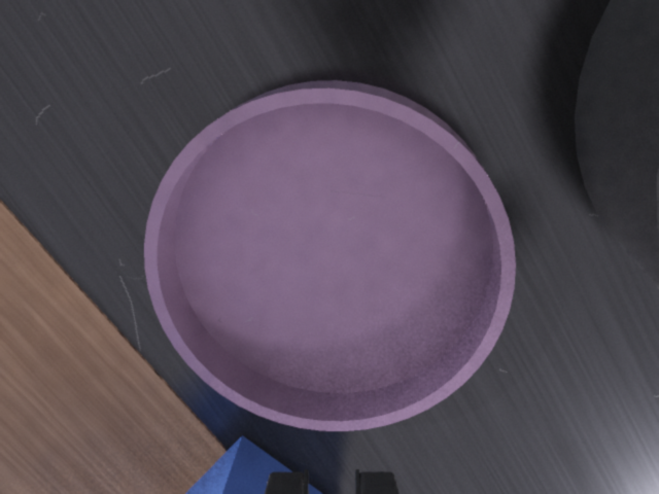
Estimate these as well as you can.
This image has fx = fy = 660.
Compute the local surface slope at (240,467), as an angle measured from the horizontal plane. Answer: 90°
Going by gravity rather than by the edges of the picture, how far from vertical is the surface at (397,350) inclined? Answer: 90°
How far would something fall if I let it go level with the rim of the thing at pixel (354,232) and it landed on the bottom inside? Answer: 0.011 metres
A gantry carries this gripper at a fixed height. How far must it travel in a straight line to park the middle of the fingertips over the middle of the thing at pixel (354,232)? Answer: 0.019 metres
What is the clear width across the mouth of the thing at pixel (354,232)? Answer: 0.075 metres
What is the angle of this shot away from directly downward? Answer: 22°
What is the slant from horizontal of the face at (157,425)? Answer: 0°
